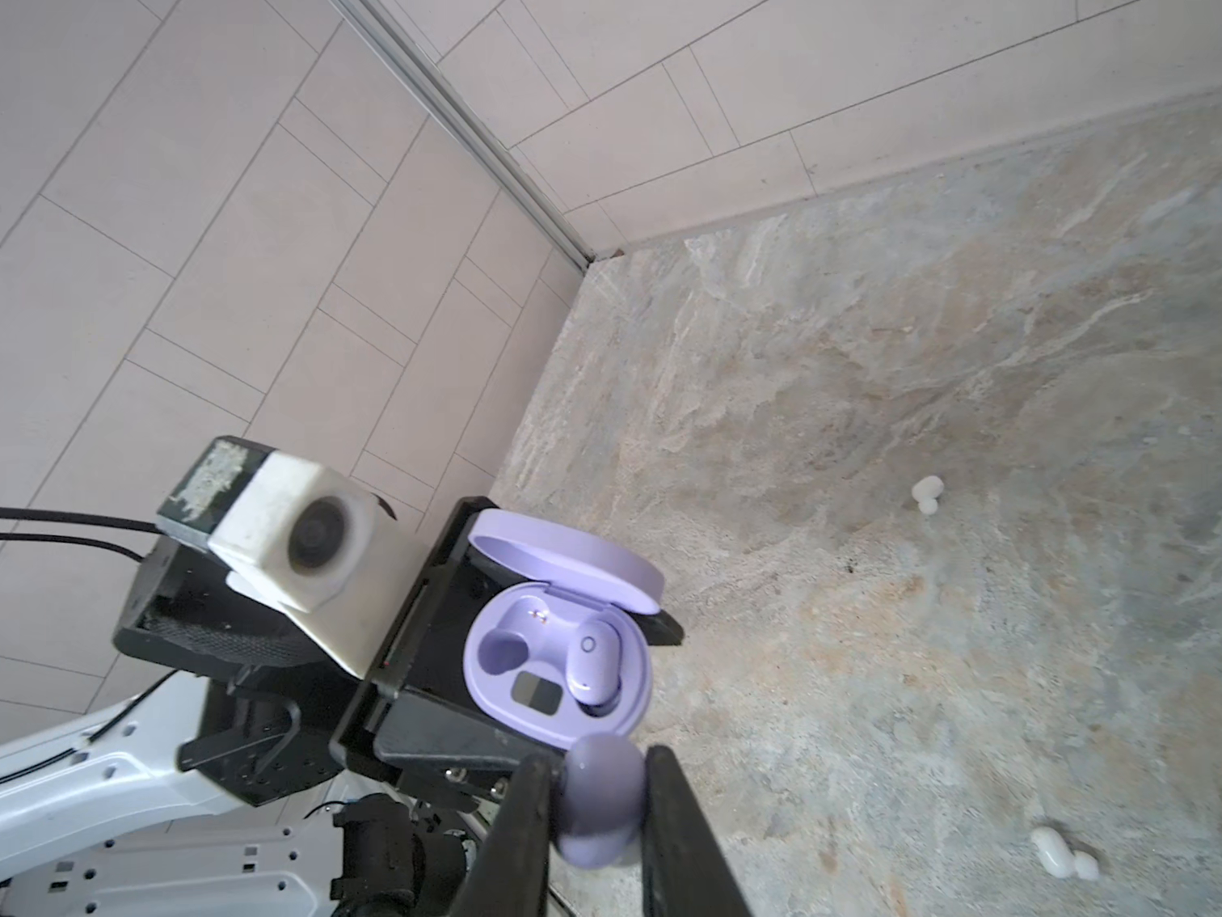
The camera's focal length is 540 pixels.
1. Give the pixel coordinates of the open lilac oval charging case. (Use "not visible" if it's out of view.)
(553, 652)
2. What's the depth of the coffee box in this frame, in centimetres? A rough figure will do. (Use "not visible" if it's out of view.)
not visible
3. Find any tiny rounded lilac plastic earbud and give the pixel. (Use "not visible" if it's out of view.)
(600, 821)
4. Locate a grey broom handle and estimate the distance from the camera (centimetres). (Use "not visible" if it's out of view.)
not visible
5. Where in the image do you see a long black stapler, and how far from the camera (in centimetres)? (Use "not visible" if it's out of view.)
not visible
